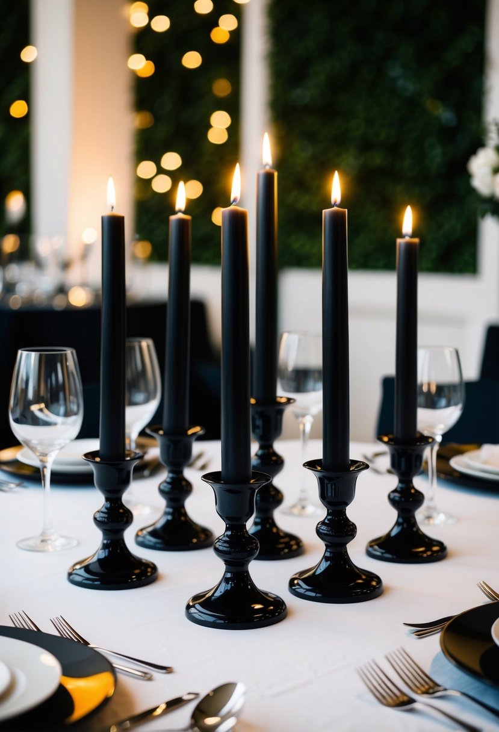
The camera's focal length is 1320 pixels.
**How far does the wine glass near column 45, row 420 lie from the point of view of this shot? [centimetres]**
126.1

**Looking at the wine glass near column 45, row 420, how wide is it? [centimetres]**
6.9

**What's the depth of the black ceramic holder near column 270, row 492 in this frame? [centimetres]**
125.5

**What width must the gripper clear to close on the black taper candle near column 235, row 344? [centimetres]**
2.1

**Please, the length of the wine glass near column 45, row 420? [centimetres]**
19.6

**real length of the black taper candle near column 235, row 344? [centimetres]**
25.2

**How long is the black ceramic holder near column 270, row 492 in reality? [centimetres]**
14.7

**How far does the camera sit from the dinner fork near column 32, row 625? [centimetres]**
106.7

